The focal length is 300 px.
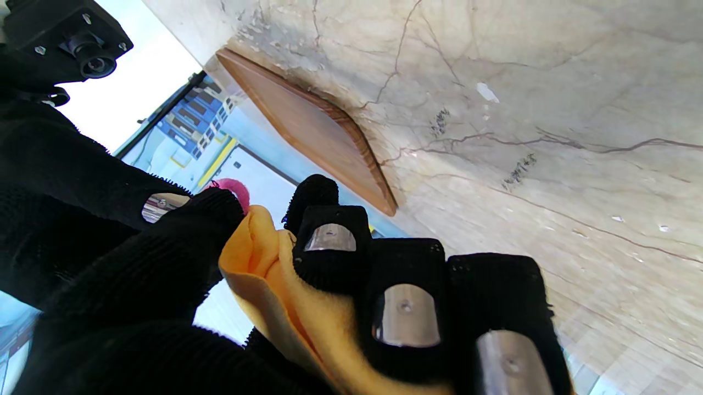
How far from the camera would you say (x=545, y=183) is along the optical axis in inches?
6.29

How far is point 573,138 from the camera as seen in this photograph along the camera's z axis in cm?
12.5

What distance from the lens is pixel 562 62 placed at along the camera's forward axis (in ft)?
0.34

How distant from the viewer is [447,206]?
28.9 centimetres

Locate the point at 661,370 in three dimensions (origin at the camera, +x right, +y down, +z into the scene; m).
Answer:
(0.249, 0.127, 0.229)

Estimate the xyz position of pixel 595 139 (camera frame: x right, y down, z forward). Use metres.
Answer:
(0.100, -0.027, 0.118)

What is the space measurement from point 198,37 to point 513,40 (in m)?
0.55

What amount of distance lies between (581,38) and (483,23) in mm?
35

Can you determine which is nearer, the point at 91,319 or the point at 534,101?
the point at 91,319

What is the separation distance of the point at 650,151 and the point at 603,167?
2.0cm

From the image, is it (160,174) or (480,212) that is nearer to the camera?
(480,212)

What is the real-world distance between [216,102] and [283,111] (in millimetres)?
597

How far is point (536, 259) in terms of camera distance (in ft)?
0.78

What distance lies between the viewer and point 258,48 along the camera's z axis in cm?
32.4

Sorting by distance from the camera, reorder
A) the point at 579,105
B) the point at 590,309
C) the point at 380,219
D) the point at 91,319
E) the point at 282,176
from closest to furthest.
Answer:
1. the point at 91,319
2. the point at 579,105
3. the point at 590,309
4. the point at 380,219
5. the point at 282,176

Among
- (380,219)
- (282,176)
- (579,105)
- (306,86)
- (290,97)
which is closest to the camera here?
(579,105)

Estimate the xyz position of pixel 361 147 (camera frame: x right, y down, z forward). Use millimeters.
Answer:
(17, -61, 302)

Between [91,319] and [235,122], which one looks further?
[235,122]

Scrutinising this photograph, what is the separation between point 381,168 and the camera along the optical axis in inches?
13.52

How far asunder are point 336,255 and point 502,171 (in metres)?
0.14

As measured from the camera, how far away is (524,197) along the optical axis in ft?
0.61

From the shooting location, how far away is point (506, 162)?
171 millimetres

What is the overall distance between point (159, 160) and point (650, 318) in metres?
1.08
